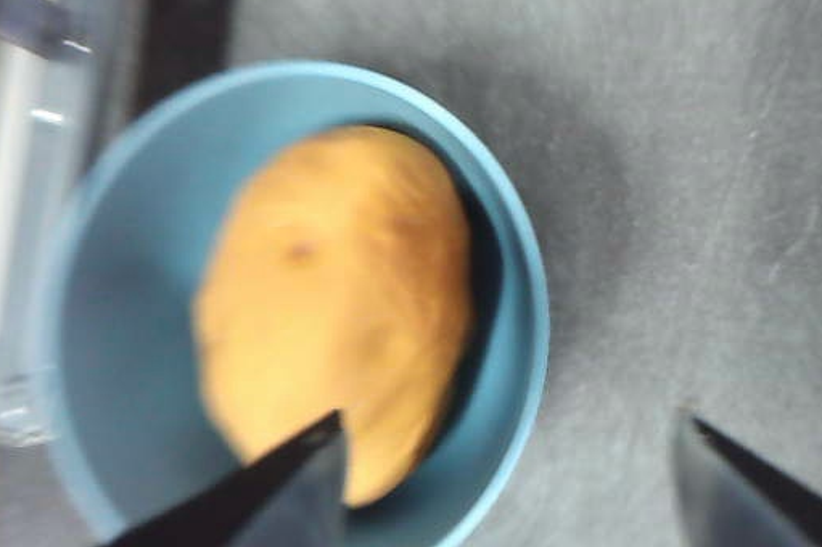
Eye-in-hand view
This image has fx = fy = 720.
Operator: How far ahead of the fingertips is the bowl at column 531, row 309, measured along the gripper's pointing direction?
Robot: 35 mm
